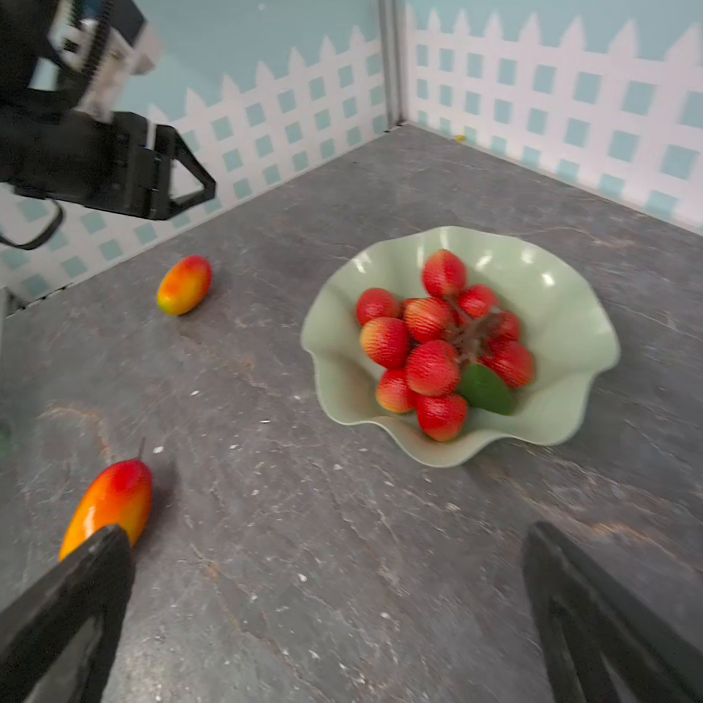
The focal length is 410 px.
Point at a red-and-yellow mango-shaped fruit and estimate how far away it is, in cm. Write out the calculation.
Position in the image: (184, 284)
Opposite edges: (161, 310), (209, 263)
Span in pixels = √((209 - 161)² + (310 - 263)²) = 67 px
Actual span ≈ 7.5 cm
Depth = focal length × actual span / span in pixels = 410 × 7.5 / 67 = 45.9 cm
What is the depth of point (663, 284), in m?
0.383
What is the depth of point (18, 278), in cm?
63.2
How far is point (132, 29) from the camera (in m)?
0.304
